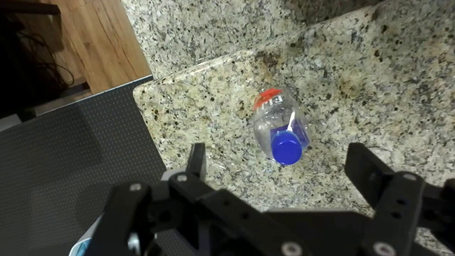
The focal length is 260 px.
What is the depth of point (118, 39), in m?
1.348
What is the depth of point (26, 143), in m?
1.614
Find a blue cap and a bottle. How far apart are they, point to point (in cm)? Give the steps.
Blue cap: pixel (286, 146), depth: about 23.4 cm
Bottle: pixel (280, 123), depth: about 28.8 cm
Offset across the image: about 2.2 cm
Depth offset = 28.8 - 23.4 = 5.4 cm
Distance = sqrt(offset across the image^2 + depth offset^2) = sqrt(2.2^2 + 5.4^2) = 5.8 cm
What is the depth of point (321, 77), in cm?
40.8
